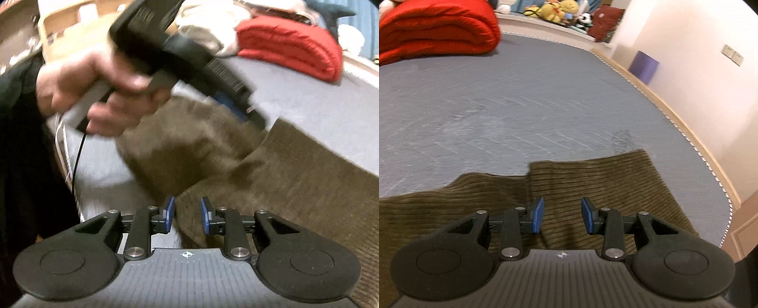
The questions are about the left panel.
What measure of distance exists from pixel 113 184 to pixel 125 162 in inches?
2.24

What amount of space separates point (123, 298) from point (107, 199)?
0.294 m

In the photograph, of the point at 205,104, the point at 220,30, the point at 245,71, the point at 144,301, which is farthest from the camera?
the point at 220,30

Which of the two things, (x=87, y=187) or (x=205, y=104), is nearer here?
(x=87, y=187)

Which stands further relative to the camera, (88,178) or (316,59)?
(316,59)

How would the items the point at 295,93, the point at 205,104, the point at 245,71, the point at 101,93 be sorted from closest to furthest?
the point at 101,93 → the point at 205,104 → the point at 295,93 → the point at 245,71

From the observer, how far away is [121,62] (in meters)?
0.151

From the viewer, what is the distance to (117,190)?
309 mm

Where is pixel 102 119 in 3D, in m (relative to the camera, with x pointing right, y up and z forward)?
(-0.099, 0.046, 0.184)

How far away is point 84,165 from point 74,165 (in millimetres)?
37

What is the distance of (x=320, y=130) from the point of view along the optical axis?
1.215 ft

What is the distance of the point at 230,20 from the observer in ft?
2.832

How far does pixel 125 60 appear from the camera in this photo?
152 mm

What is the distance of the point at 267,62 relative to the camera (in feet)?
2.844

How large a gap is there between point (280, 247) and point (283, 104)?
1.768ft

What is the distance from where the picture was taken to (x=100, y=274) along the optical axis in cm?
4.2

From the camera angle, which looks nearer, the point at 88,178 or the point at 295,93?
the point at 88,178

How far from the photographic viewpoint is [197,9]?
97.7 cm

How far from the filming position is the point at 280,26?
2.041 ft

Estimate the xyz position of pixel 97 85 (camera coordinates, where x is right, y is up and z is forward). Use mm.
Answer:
(-105, 86, 175)

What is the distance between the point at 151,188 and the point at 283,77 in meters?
0.759

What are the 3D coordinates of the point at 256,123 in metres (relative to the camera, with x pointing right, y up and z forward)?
(0.083, 0.042, 0.200)

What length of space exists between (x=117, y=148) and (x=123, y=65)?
10.76 inches
